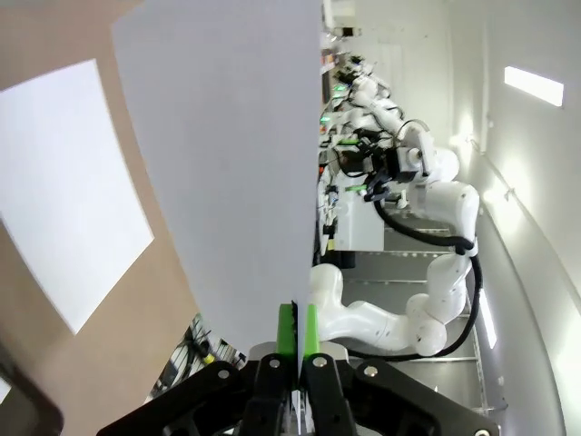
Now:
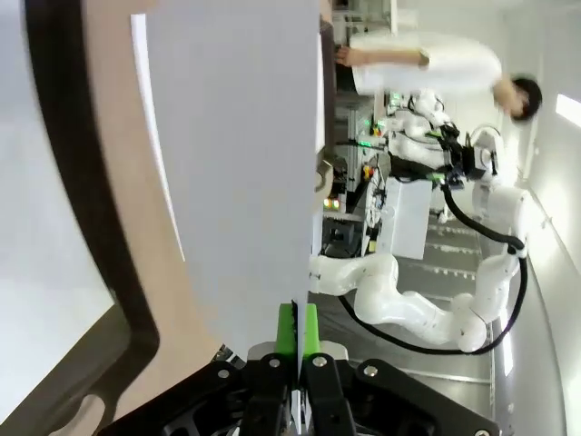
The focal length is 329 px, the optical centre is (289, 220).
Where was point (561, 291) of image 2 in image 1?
[533, 261]
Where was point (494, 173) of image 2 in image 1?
[424, 174]
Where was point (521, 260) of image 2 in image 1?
[472, 258]
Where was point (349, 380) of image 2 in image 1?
on the gripper
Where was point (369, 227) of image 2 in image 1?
[325, 225]
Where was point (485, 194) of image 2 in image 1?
[421, 194]
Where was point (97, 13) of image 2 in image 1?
out of view
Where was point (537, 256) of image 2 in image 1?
[505, 227]
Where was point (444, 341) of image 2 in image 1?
[401, 348]
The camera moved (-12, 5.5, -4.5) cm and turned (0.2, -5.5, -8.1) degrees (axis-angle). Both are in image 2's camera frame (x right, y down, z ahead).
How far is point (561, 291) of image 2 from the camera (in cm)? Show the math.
In image 1: (533, 261)
Lens distortion: too large to triangulate
Depth by eye ≈ 218.2 cm
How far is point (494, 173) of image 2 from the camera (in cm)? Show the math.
In image 1: (424, 174)
Lens distortion: too large to triangulate
Depth by eye ≈ 64.3 cm
